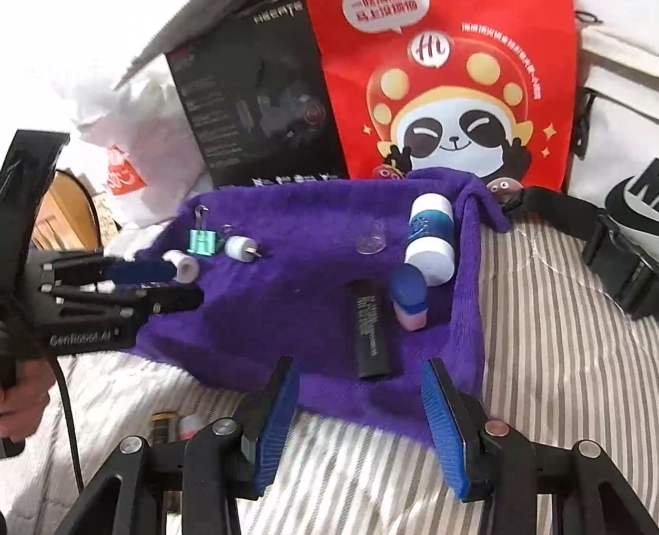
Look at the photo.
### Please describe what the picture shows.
Several small items, including a bottle with a blue label and a teal binder clip, rest on a purple cloth on a striped fabric surface, with gripper jaws in the foreground and a red bag bearing a cartoon panda behind.

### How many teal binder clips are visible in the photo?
One

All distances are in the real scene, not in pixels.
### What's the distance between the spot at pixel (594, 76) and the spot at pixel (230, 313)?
About 37.6 centimetres

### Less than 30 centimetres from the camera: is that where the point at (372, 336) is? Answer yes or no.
Yes

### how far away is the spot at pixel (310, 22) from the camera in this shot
About 24.5 centimetres

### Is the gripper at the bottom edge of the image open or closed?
It is open.

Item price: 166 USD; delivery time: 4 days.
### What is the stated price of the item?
166 USD

